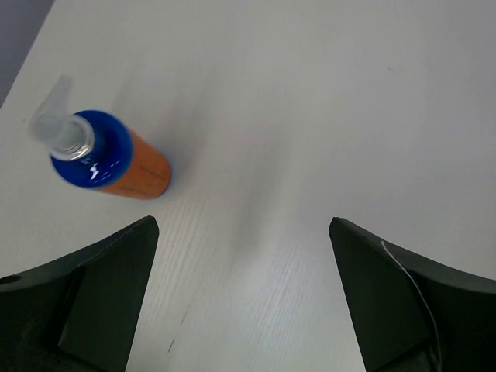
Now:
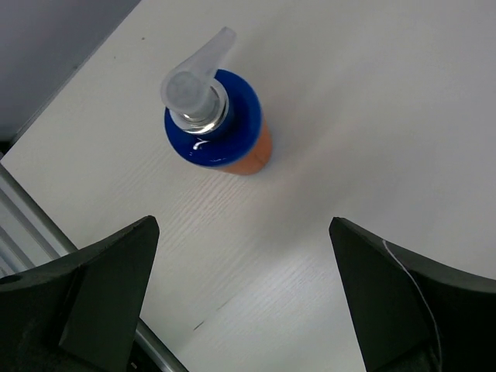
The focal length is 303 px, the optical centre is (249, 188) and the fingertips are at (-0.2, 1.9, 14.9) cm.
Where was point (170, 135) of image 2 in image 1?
[59, 169]
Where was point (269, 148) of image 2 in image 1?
[166, 168]
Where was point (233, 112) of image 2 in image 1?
[102, 138]
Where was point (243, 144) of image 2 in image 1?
[121, 160]
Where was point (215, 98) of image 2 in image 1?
[79, 128]
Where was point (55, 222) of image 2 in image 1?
out of view
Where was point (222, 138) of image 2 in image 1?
[101, 161]
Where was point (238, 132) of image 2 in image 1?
[113, 152]
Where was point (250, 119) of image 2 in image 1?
[120, 140]
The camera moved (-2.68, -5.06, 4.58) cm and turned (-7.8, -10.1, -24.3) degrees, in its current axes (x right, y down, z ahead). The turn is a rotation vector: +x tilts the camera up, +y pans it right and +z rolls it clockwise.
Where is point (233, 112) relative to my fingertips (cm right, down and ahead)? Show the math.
In image 1: (102, 138)
Lens distortion: small
With the camera's turn undone = (102, 138) rotated by (7.8, 10.1, 24.3) degrees = (198, 55)
Shift in y = 55 - 112 = -57 px
Pixels from centre = 55 - 188 = -133 px
Depth = (focal length · move down - pixels from centre · move ahead) / shift = (303 · (-5.06) - (-133) · 4.58) / (-57) = (-1533.18 - (-609.14)) / (-57) = -924.04 / (-57) = 16.2 cm
Right of the camera = (x - centre x) · depth / focal length = (233 - 249) · 16.2 / 303 = -0.9 cm
Down from the camera = (y - centre y) · depth / focal length = (112 - 188) · 16.2 / 303 = -4.1 cm
Offset = (right, down, depth) - fingertips = (-0.9, -4.1, 16.2) - (-0.2, 1.9, 14.9) = (-0.7, -6.0, 1.3) cm
Would closing now pinch that exact spot? no
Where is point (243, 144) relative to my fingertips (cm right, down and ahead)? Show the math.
In image 1: (121, 160)
Lens distortion: small
With the camera's turn undone = (121, 160) rotated by (7.8, 10.1, 24.3) degrees = (206, 83)
Shift in y = 83 - 144 = -61 px
Pixels from centre = 83 - 188 = -105 px
Depth = (focal length · move down - pixels from centre · move ahead) / shift = (303 · (-5.06) - (-105) · 4.58) / (-61) = (-1533.18 - (-480.9)) / (-61) = -1052.28 / (-61) = 17.3 cm
Right of the camera = (x - centre x) · depth / focal length = (243 - 249) · 17.3 / 303 = -0.3 cm
Down from the camera = (y - centre y) · depth / focal length = (144 - 188) · 17.3 / 303 = -2.5 cm
Offset = (right, down, depth) - fingertips = (-0.3, -2.5, 17.3) - (-0.2, 1.9, 14.9) = (-0.1, -4.4, 2.4) cm
Would closing now pinch that exact spot? no
